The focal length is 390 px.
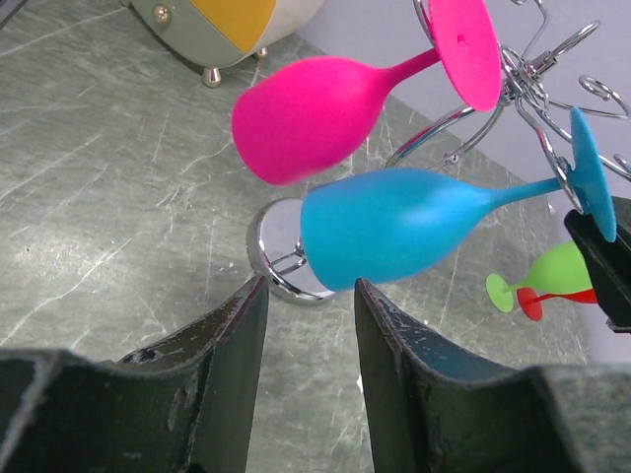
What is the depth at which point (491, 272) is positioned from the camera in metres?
0.724

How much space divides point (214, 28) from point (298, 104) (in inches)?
11.70

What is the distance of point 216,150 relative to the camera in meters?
0.502

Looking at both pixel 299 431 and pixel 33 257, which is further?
pixel 299 431

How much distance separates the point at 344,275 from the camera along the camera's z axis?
0.253 m

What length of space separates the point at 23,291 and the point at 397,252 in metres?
0.319

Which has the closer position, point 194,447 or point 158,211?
point 194,447

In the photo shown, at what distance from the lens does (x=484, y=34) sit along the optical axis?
8.24 inches

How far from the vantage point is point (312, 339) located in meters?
0.460

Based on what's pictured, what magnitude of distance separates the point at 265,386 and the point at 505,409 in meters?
0.399

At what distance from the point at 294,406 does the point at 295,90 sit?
32.4 cm

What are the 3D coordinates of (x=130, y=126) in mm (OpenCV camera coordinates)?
(-217, -133, 451)

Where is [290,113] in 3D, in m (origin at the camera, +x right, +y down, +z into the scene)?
(-0.016, -0.081, 0.249)

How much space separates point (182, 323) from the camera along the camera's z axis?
1.277ft

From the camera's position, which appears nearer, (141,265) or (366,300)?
(366,300)

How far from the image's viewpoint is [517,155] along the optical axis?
91.3 centimetres

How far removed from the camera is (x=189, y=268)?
0.417 metres
